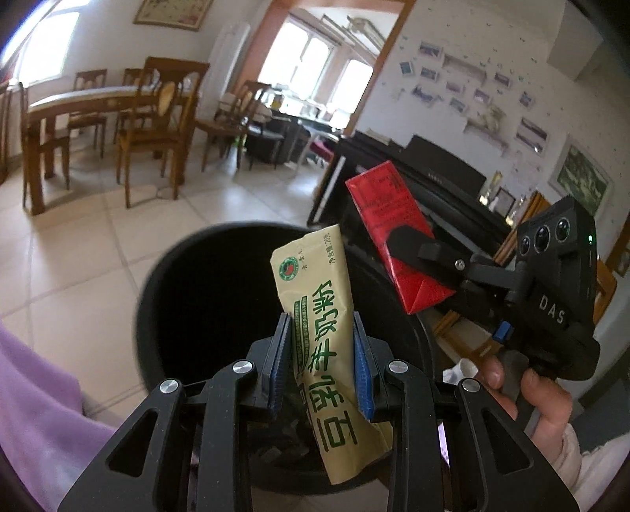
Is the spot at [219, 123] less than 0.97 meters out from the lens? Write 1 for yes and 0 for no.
0

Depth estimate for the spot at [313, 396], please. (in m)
0.092 meters from the camera.

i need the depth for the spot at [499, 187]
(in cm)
Around 134.2 centimeters.

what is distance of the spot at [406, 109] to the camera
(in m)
1.519 meters or so.

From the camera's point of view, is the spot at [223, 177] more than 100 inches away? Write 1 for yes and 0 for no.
0

